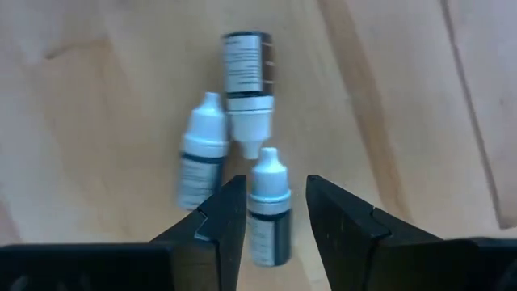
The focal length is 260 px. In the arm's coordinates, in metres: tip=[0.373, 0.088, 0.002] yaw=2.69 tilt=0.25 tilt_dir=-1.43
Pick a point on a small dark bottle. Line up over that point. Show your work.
Small dark bottle: at (270, 197)
Where the gripper would land: (282, 189)
Gap right in the image ≈ -0.004 m
Gap up in the image ≈ -0.002 m
Image right, in the arm's axes = (cos(yaw), sin(yaw)) = (cos(2.69), sin(2.69)) = (-0.900, 0.436)
Image up, in the arm's axes = (-sin(yaw), cos(yaw)) = (-0.436, -0.900)
Move = gap right × image right + gap up × image up = -0.004 × (-0.900, 0.436) + (-0.002) × (-0.436, -0.900) = (0.004, 0.000) m
Target = tip + move = (0.373, 0.088) + (0.004, 0.000) = (0.377, 0.088) m
Distance to move = √(0.004² + 0.000²) = 0.004 m
Lined up before the move (within 0.02 m)? 0.004 < 0.02, so yes
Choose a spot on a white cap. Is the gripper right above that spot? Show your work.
White cap: at (205, 138)
Where the gripper would land: (282, 189)
Gap right in the image ≈ -0.030 m
Gap up in the image ≈ 0.021 m
Image right, in the arm's axes = (cos(yaw), sin(yaw)) = (cos(2.69), sin(2.69)) = (-0.900, 0.436)
Image up, in the arm's axes = (-sin(yaw), cos(yaw)) = (-0.436, -0.900)
Move = gap right × image right + gap up × image up = -0.030 × (-0.900, 0.436) + 0.021 × (-0.436, -0.900) = (0.018, -0.032) m
Target = tip + move = (0.373, 0.088) + (0.018, -0.032) = (0.391, 0.056) m
Distance to move = √(0.018² + (-0.032)²) = 0.037 m
Lined up (within 0.02 m)? 0.037 ≥ 0.02, so no
